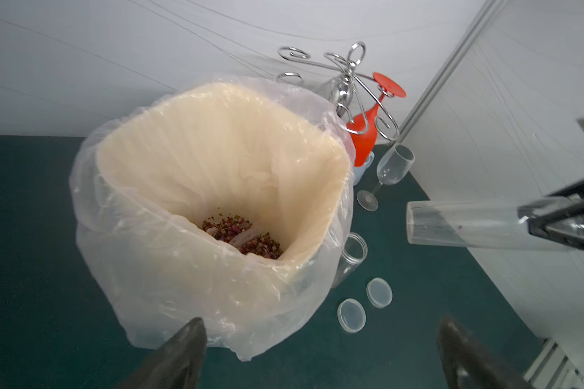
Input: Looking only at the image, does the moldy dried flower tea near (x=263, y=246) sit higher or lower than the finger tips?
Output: Higher.
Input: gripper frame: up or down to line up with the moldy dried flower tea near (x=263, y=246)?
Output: Down.
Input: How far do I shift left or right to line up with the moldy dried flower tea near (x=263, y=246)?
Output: 0.110 m left.
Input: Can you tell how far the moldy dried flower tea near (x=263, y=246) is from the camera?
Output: 0.445 m.
